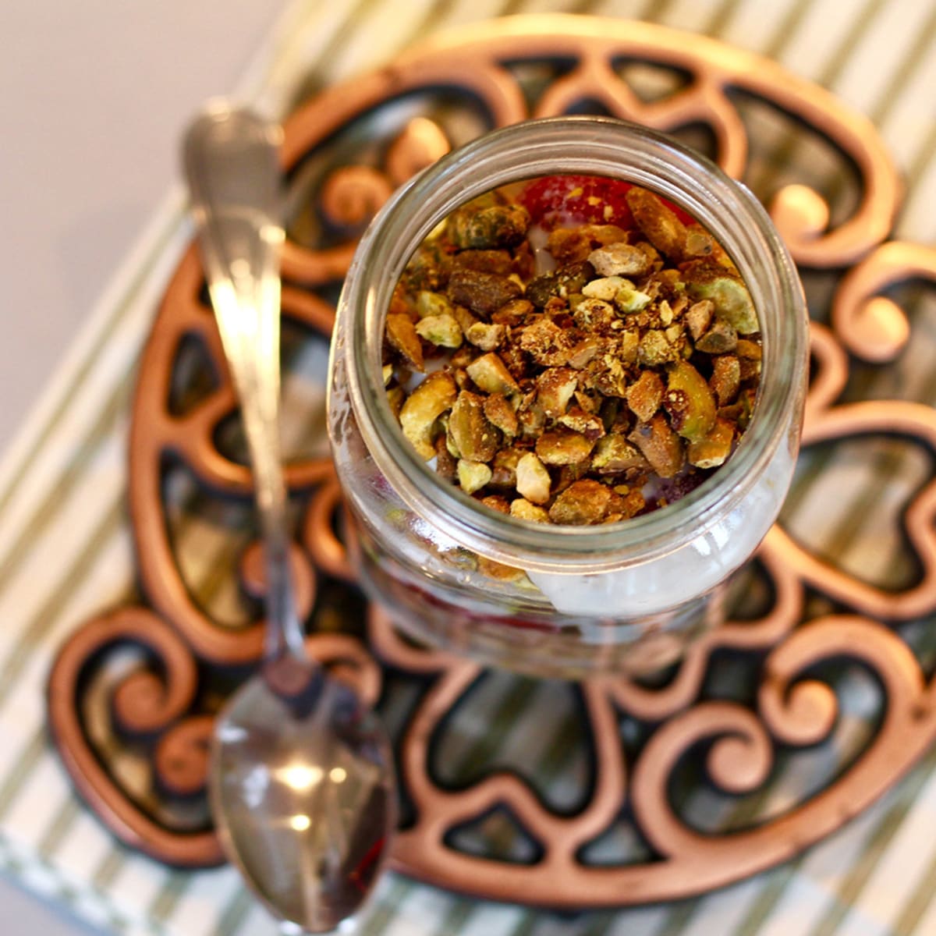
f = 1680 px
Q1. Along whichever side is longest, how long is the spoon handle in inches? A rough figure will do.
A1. 4

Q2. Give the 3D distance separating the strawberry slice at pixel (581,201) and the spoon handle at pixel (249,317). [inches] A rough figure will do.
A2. 3

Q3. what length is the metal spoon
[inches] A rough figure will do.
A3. 6

